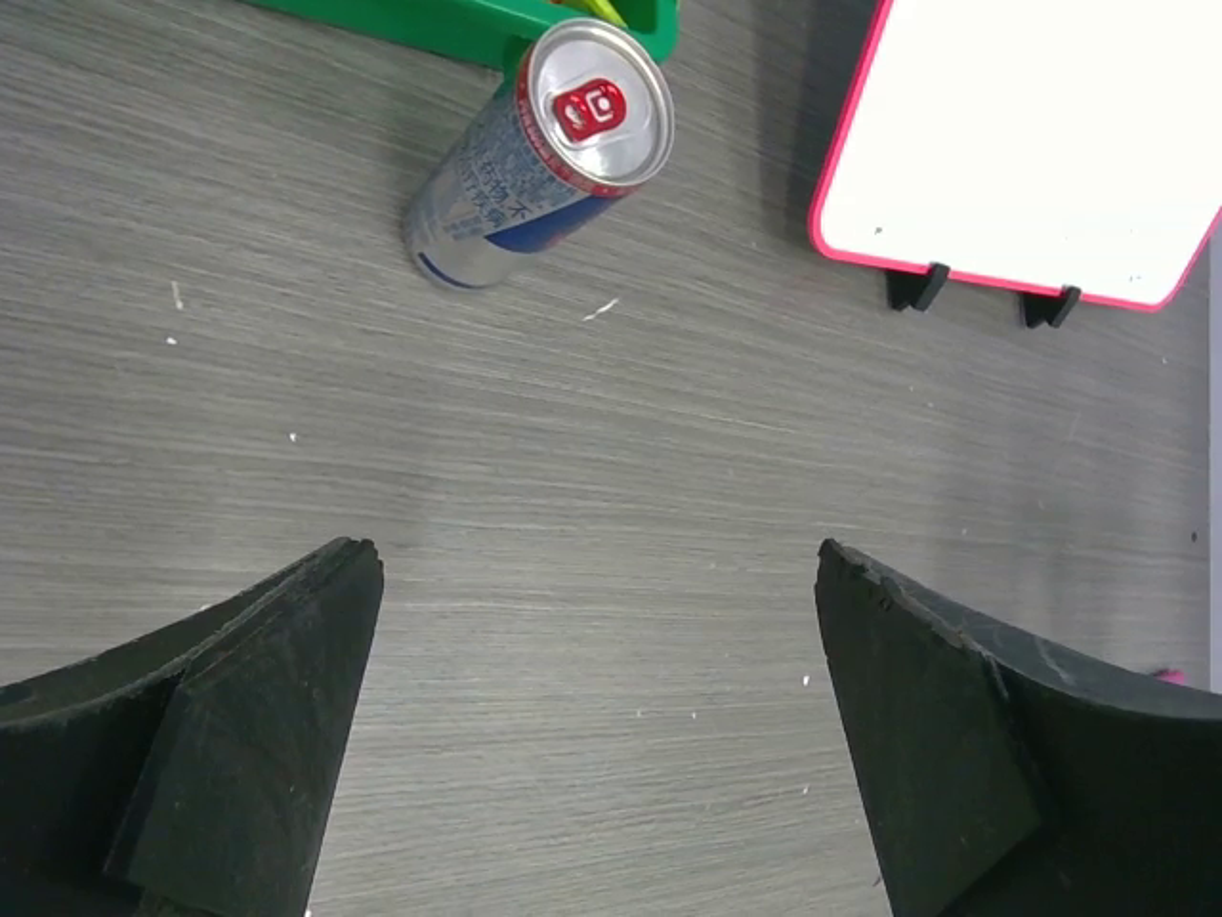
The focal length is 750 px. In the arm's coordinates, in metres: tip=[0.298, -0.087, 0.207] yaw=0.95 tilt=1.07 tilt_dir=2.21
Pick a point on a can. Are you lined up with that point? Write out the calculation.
Can: pixel (575, 132)
Spot straight below the gripper: (370, 550)
Error right in the image ≈ 0.023 m
Error up in the image ≈ 0.124 m
Image right, in the arm's axes = (cos(yaw), sin(yaw)) = (cos(0.95), sin(0.95)) = (0.582, 0.813)
Image up, in the arm's axes = (-sin(yaw), cos(yaw)) = (-0.813, 0.582)
Move = error right · image right + error up · image up = 0.023 · (0.582, 0.813) + 0.124 · (-0.813, 0.582) = (-0.087, 0.091) m
Goal = tip + move = (0.298, -0.087) + (-0.087, 0.091) = (0.211, 0.004) m
Length of the move = √((-0.087)² + 0.091²) = 0.126 m
Lined up (within 0.02 m)? 0.126 ≥ 0.02, so no
